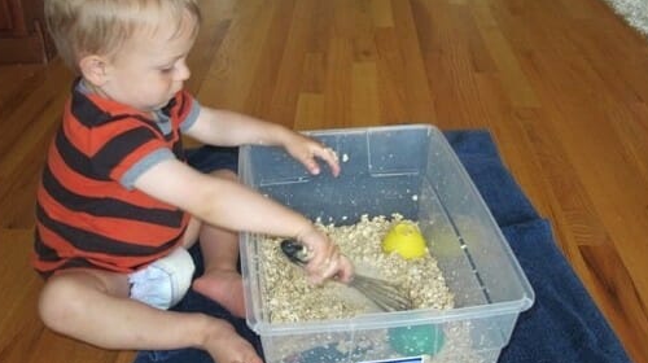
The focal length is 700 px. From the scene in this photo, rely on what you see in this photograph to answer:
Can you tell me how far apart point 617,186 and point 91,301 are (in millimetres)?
896

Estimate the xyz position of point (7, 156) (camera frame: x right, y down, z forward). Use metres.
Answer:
(-0.61, -0.05, 1.33)

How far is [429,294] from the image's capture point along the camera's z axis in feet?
3.19

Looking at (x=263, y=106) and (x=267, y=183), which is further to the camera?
(x=263, y=106)

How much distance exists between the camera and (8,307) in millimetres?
989

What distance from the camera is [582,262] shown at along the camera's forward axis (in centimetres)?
106

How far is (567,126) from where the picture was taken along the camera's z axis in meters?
1.43

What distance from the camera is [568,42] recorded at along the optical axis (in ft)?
6.03

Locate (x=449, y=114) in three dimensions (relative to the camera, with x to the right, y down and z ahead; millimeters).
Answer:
(262, -140, 1485)

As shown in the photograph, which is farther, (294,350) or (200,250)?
(200,250)

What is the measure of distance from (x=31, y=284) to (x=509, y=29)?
1423mm

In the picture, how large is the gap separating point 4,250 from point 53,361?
266 mm

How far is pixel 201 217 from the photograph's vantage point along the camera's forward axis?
2.58 ft

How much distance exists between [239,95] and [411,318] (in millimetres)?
920

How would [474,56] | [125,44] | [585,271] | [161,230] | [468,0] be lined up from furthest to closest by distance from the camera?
1. [468,0]
2. [474,56]
3. [585,271]
4. [161,230]
5. [125,44]

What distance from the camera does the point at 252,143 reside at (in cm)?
104

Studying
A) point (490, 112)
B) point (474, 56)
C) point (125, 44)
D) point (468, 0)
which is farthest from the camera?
point (468, 0)

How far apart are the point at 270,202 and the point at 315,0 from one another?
1505 millimetres

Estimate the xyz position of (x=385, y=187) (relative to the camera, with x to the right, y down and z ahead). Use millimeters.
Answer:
(100, 9, 1148)

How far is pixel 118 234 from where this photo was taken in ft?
2.78

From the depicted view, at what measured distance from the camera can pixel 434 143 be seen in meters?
1.09

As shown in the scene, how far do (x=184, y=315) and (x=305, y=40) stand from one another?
115 cm

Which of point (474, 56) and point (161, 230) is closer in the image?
point (161, 230)
